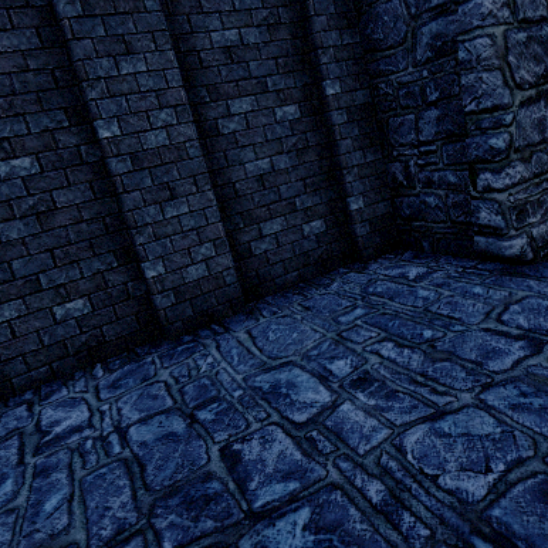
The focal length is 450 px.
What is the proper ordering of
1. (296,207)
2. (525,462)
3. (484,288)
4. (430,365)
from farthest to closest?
(296,207) > (484,288) > (430,365) > (525,462)

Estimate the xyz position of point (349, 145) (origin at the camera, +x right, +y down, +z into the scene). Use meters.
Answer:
(1.01, -1.69, 5.82)

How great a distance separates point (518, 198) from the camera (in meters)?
4.31

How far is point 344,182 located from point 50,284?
3.62 metres

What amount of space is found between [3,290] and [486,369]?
445 centimetres

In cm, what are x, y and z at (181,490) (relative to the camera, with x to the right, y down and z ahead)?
(-53, 127, 278)

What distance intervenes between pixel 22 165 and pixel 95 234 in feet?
3.05

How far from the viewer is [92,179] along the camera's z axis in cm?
486

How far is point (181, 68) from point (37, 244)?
2.40 meters

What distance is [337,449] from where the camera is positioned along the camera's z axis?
8.95 feet

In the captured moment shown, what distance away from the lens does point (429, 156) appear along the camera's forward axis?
17.4ft

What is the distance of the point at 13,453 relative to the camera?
3756mm

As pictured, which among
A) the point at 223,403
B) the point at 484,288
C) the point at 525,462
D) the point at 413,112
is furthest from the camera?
the point at 413,112

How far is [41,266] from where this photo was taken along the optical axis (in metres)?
4.80

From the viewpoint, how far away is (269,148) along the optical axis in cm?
559

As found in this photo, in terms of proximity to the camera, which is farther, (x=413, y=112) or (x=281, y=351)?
(x=413, y=112)

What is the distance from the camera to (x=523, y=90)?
13.5 feet

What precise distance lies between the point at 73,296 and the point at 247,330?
1851 millimetres

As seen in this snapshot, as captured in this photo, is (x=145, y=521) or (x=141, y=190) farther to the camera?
(x=141, y=190)

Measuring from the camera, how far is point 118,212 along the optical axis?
5.01 meters

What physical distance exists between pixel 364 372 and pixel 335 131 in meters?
3.44

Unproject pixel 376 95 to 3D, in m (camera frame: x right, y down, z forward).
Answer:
(1.36, -2.34, 5.76)

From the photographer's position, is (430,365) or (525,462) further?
(430,365)
